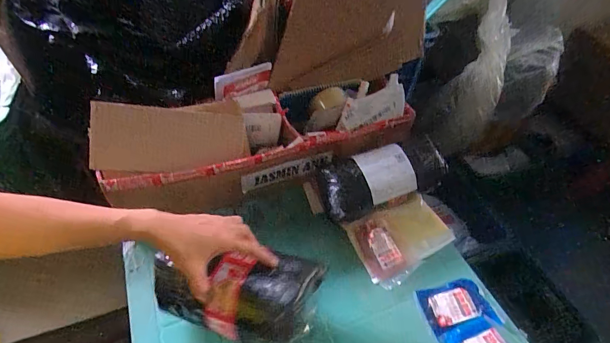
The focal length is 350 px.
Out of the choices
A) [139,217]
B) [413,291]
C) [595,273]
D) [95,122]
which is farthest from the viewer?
[595,273]

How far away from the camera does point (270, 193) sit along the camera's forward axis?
0.716 meters

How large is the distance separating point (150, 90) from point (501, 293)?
4.056 ft

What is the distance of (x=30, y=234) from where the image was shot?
15.43 inches

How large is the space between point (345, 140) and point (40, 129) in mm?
587

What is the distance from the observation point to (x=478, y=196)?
143.2 cm

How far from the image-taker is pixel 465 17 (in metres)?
1.305

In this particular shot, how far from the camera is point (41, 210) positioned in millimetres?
399

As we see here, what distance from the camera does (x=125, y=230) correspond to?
1.377 ft

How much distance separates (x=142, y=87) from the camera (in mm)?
669

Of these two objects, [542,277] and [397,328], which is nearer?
[397,328]

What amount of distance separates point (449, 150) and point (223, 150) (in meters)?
0.961

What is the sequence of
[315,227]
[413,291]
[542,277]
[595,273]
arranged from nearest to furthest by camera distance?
[413,291]
[315,227]
[542,277]
[595,273]

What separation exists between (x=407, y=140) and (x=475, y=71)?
22.15 inches

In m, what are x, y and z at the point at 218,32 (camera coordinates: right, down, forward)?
(-0.159, -0.258, 0.652)

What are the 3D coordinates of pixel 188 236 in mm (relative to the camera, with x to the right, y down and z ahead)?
(-145, 81, 438)

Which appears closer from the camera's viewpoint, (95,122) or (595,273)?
(95,122)

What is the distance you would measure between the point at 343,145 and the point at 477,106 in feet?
2.292

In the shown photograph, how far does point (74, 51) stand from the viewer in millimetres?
658

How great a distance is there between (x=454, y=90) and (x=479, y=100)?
0.097 meters

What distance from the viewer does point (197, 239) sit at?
0.441 metres

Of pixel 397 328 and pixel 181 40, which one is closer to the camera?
pixel 397 328

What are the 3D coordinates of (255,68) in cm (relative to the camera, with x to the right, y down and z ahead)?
(-8.9, -18.6, 63.7)
